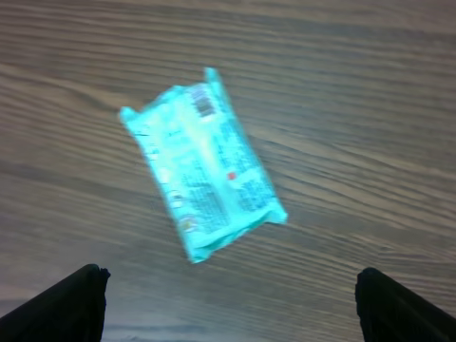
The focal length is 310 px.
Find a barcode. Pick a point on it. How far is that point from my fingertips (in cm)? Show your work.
Where the fingertips would meet: pixel (238, 282), depth ≈ 9.5 cm
Barcode: pixel (201, 103), depth ≈ 22.7 cm
Ahead = object depth - fingertip depth = 22.7 - 9.5 = 13.2 cm
Right of the fingertips ≈ -2.7 cm
Down from the fingertips ≈ -8.4 cm
Total distance = sqrt(ahead^2 + right^2 + down^2) = sqrt(13.2^2 + (-2.7)^2 + (-8.4)^2) = 15.9 cm
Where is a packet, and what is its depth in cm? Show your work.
Pixel: (185, 129)
Edge pixels: (167, 91), (238, 237)
Span in pixels = sqrt((238 - 167)^2 + (237 - 91)^2) = 162 px
True span ≈ 12.2 cm
Distance from the camera = focal length * true span / span in pixels = 310 * 12.2 / 162 = 23.3 cm
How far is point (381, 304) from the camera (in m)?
0.079
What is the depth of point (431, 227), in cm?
25.2
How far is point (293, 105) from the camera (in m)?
0.252
